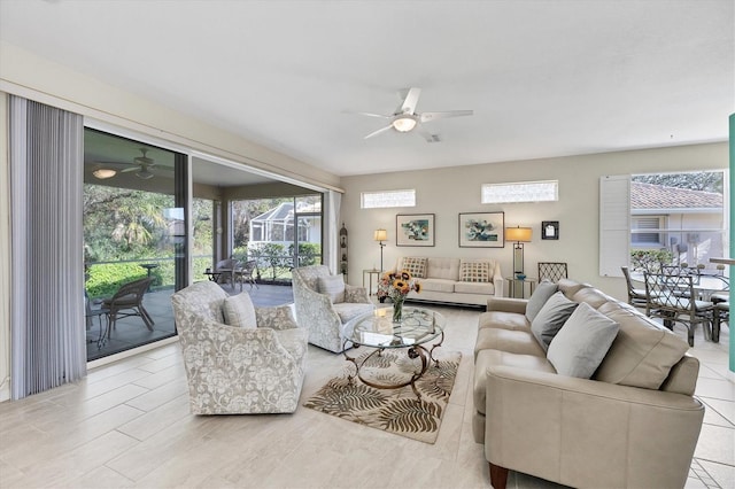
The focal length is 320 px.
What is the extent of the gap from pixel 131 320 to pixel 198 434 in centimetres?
211

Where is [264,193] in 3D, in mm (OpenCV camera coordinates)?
(-2310, -1149, 7121)

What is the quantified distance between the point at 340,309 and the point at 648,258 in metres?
5.24

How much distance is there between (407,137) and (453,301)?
294 cm

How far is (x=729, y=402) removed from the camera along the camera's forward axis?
8.21ft

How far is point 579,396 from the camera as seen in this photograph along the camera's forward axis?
4.82 feet

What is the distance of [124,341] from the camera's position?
341 centimetres

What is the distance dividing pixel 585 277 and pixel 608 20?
15.1ft

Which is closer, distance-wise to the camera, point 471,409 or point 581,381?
point 581,381

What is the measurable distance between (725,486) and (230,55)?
417 cm

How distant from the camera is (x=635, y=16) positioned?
2070mm

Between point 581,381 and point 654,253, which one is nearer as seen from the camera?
point 581,381

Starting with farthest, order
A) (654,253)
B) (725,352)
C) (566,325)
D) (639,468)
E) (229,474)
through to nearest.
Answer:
(654,253), (725,352), (566,325), (229,474), (639,468)

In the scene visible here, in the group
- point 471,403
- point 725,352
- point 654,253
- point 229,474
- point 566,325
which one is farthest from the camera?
point 654,253

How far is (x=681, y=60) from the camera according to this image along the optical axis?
8.42ft

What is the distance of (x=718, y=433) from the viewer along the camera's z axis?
6.91 feet

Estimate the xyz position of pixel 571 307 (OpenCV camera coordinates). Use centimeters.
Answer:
(150, 46, 233)

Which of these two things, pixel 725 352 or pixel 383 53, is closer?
pixel 383 53

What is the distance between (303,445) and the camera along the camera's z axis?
1.95m

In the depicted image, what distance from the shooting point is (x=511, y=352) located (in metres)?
2.36

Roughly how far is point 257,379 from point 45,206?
2.30 m

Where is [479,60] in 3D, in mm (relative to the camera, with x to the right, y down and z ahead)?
(916, -1508, 2592)

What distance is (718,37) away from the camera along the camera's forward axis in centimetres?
227
